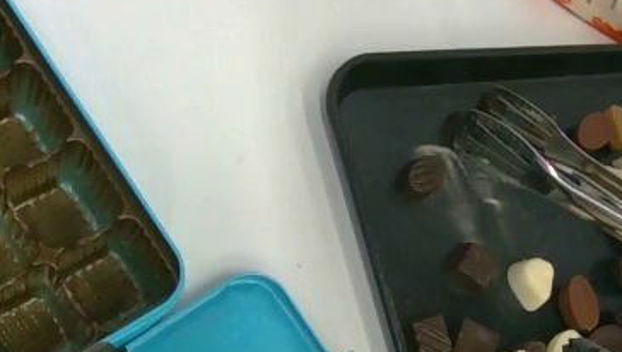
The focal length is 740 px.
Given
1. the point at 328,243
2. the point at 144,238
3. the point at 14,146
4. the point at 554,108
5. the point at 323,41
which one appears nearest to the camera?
the point at 144,238

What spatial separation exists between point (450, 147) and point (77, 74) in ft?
0.78

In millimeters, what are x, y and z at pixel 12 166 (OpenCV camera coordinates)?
(-142, -4, 364)

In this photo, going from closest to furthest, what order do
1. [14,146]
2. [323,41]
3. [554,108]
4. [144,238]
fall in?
1. [144,238]
2. [14,146]
3. [323,41]
4. [554,108]

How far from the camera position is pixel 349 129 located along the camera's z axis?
18.59 inches

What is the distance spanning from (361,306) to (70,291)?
16.5 centimetres

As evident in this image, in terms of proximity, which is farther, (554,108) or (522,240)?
(554,108)

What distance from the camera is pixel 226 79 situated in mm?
451

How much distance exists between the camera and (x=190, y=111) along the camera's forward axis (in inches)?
17.12

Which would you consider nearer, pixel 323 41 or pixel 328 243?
pixel 328 243

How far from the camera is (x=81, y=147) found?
351 mm

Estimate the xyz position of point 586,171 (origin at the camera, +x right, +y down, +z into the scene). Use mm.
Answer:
(171, -2, 452)

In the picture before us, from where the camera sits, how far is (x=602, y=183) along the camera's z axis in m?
0.45

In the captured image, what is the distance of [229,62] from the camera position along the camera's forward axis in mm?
456

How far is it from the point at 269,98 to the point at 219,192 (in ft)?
0.23

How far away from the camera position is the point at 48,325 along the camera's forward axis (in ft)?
1.15

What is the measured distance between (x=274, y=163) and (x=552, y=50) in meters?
0.23

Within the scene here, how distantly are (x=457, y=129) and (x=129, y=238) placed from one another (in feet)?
0.81

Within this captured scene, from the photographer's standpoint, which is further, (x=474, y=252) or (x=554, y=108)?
(x=554, y=108)

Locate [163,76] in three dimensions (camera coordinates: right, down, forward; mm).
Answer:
(-84, -56, 436)

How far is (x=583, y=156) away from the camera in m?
0.46

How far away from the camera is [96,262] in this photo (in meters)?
0.37

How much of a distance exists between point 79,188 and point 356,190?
6.17 inches
